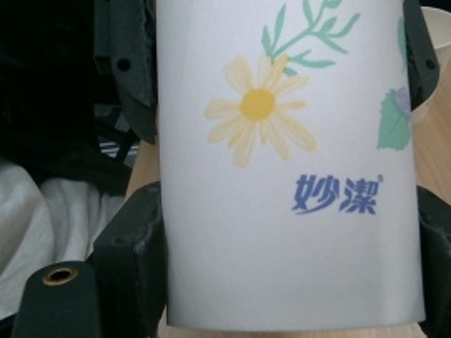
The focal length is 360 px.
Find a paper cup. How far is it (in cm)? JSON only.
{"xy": [290, 183], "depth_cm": 6.9}
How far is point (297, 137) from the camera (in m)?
0.070
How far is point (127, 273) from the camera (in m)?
0.067
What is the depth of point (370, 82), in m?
0.072
